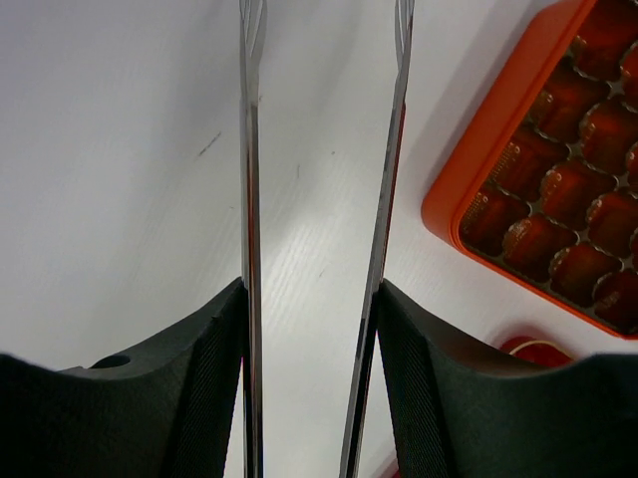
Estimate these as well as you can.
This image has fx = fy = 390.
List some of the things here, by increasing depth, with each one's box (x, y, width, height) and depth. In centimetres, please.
orange plastic crate: [422, 0, 216, 339]; 25.9 cm
red round object: [500, 337, 73, 30]; 33.8 cm

